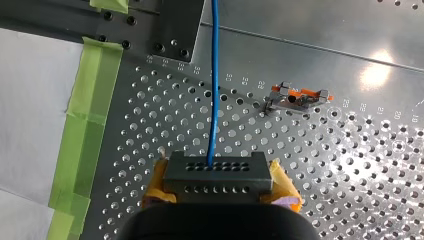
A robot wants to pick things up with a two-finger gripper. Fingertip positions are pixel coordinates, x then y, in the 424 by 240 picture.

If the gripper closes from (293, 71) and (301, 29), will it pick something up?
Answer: No

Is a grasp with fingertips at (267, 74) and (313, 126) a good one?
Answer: Yes

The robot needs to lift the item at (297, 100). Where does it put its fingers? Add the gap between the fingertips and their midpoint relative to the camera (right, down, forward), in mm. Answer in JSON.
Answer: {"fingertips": [[287, 116], [297, 76]], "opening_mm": 31, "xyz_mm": [59, -24, 224]}

